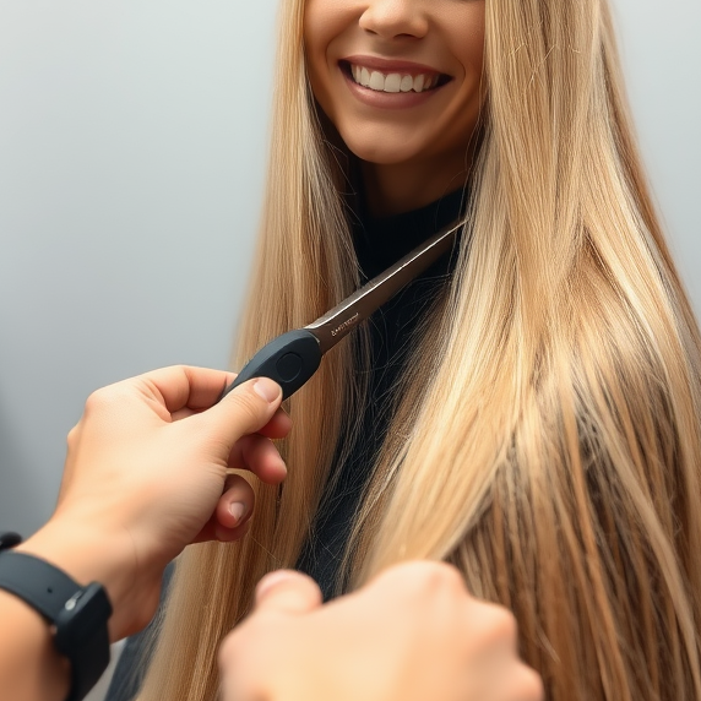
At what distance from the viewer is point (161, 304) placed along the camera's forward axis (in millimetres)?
2401

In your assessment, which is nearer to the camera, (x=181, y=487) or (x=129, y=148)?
(x=181, y=487)

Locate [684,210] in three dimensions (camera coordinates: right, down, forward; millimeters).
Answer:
(683, -286, 1812)

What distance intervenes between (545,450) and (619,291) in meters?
0.16

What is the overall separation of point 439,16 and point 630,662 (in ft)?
1.87

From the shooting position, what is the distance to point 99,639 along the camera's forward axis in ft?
1.73

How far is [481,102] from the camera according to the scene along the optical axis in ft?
2.87

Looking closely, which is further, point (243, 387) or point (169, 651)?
point (169, 651)

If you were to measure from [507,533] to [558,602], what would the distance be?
50mm

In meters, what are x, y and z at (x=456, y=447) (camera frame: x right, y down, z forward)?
(0.07, 0.07, 0.65)

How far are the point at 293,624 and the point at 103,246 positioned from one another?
2.18m

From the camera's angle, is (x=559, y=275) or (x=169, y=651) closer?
(x=559, y=275)

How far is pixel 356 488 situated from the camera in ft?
2.85

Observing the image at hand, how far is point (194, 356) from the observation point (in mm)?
2369

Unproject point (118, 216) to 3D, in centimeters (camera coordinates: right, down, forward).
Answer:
(-62, -36, 242)

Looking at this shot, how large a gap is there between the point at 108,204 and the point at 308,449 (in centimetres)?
171

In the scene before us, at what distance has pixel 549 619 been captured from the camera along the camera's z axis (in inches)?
22.6

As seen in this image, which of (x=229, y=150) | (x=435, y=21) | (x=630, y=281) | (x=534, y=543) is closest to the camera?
(x=534, y=543)

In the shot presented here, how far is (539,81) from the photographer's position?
784mm

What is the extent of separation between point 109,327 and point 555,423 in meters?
2.02

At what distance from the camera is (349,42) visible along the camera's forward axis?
91 cm

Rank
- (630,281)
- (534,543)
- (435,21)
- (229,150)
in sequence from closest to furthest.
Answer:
(534,543)
(630,281)
(435,21)
(229,150)

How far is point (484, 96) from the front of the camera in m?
0.87
